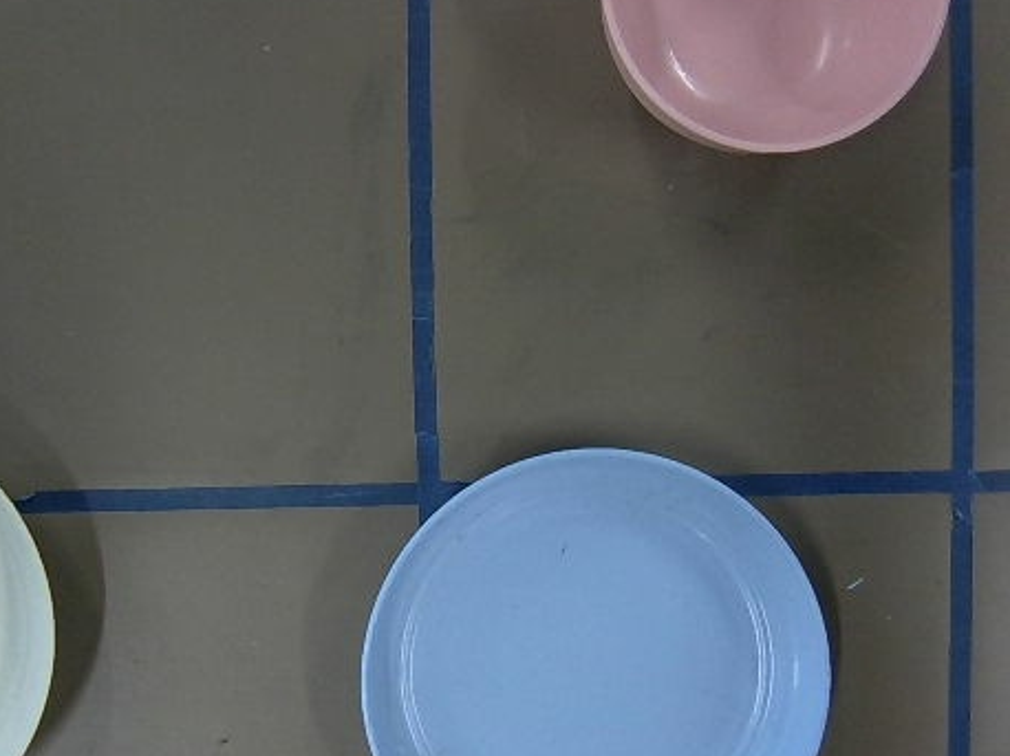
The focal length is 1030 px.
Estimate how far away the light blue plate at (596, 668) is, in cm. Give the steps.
Actual size ~ 19.9 cm
Edge pixels: (362, 681), (828, 681)
Apparent size = 828 - 362 = 466 px
Depth = focal length * actual size / apparent size = 1030 * 19.9 / 466 = 44.0 cm
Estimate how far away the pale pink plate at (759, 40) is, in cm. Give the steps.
Actual size ~ 12.5 cm
Edge pixels: (611, 41), (936, 41)
Apparent size = 936 - 611 = 325 px
Depth = focal length * actual size / apparent size = 1030 * 12.5 / 325 = 39.6 cm
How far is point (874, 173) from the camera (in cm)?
45.1
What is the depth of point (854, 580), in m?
0.459
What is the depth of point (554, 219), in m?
0.452
